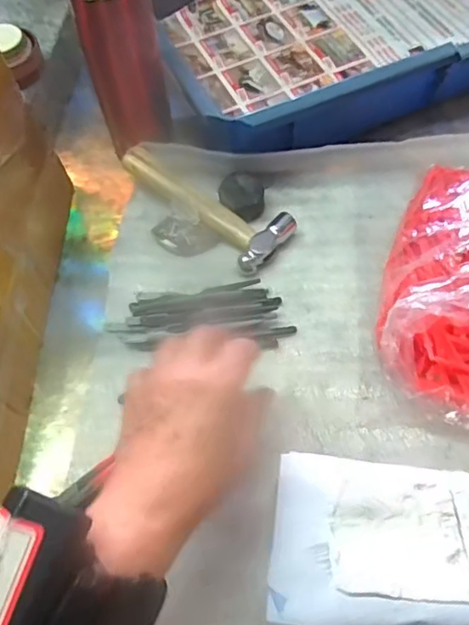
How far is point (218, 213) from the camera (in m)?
0.472
